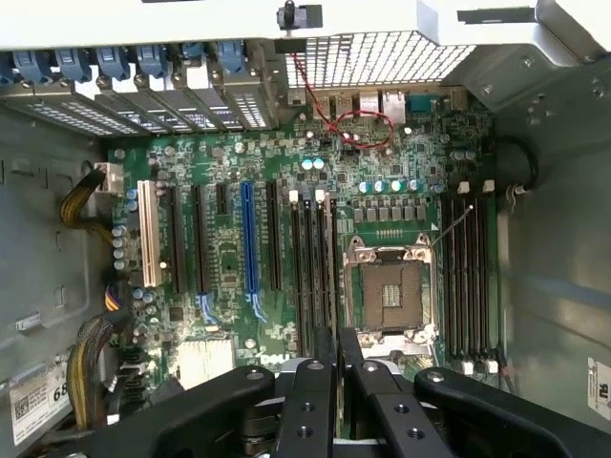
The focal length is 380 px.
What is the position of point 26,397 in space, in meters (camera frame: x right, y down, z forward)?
(-0.169, 0.100, 0.226)

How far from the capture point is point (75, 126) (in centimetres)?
27.0

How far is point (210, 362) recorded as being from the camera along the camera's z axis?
320 millimetres

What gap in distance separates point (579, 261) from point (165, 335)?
31.0 centimetres

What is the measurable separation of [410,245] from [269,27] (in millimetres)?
211

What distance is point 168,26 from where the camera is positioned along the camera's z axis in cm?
16.1

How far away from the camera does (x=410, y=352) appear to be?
12.42 inches

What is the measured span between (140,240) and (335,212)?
160mm

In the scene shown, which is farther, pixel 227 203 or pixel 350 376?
pixel 227 203

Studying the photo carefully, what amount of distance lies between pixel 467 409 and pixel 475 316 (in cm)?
25.2

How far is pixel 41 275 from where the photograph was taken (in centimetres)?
24.3

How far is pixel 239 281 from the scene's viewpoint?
320 millimetres

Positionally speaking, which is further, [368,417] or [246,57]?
[246,57]

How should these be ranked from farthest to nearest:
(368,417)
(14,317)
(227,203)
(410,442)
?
(227,203)
(14,317)
(368,417)
(410,442)

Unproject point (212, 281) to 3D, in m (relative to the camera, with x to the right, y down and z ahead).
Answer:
(-0.079, 0.041, 0.320)

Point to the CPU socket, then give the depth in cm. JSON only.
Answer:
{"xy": [389, 295], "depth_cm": 31.9}

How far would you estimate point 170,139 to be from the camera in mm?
316

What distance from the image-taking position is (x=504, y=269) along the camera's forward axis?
313 mm
